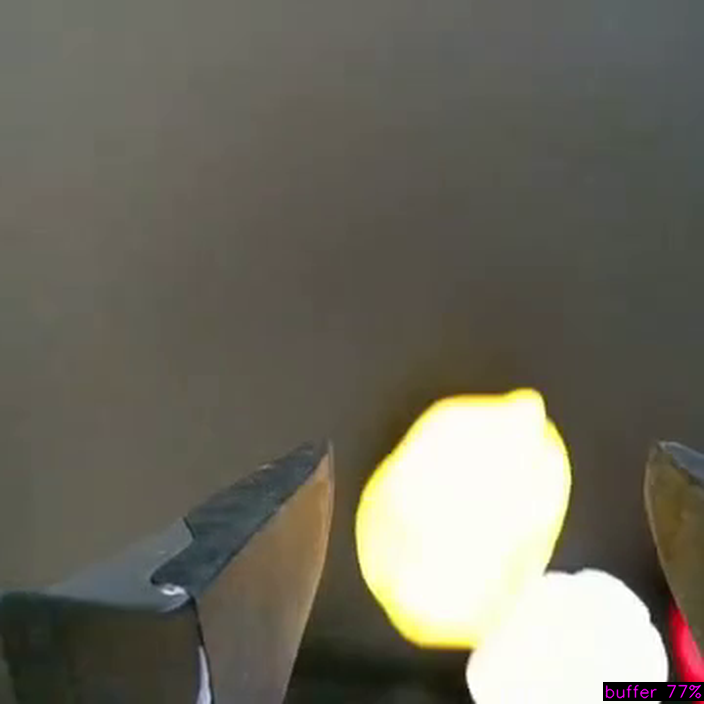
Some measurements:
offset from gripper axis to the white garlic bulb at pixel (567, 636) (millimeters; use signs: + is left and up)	(-34, -79)
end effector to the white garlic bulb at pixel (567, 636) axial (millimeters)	44
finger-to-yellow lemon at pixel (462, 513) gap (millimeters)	57
